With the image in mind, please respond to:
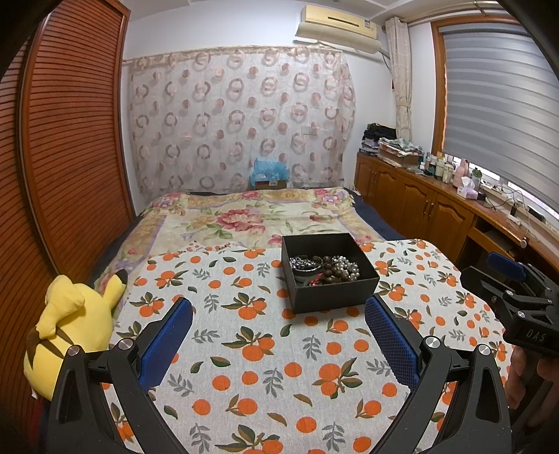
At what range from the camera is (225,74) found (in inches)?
60.34

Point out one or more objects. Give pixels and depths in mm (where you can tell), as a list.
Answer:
- orange-print cloth [252,353]: 241 mm
- yellow plush toy [70,321]
- floral bedspread [245,217]: 1193 mm
- black open box [335,300]: 293 mm

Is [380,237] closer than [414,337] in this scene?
No

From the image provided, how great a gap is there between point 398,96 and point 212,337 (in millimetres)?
2414

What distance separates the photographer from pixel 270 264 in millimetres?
394

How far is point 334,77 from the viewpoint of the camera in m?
1.671

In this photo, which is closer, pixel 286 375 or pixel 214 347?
pixel 286 375

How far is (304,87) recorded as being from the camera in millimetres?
1710

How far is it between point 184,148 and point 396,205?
6.611 feet

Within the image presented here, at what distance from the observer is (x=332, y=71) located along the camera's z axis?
1.635 meters

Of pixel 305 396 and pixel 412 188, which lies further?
pixel 412 188

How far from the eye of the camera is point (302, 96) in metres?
1.761

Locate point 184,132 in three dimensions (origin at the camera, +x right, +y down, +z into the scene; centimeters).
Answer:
(-91.0, -100.1, 173.3)

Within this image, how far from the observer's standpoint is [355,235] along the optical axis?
1.042 m

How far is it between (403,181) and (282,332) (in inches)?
67.63

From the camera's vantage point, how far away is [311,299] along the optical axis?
0.283m

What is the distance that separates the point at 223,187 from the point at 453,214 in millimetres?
2021

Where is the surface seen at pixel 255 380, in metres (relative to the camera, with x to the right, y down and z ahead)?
(-0.028, 0.166, 0.209)
